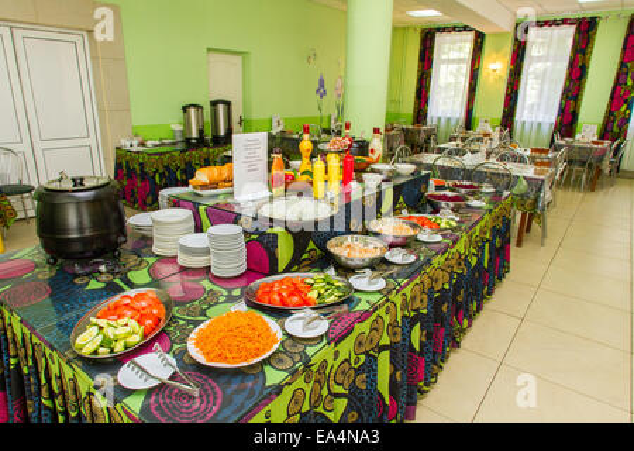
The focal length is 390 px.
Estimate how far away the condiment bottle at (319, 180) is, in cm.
188.2
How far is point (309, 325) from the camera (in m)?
1.250
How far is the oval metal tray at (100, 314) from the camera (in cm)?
123.7
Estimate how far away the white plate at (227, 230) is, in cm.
156.1
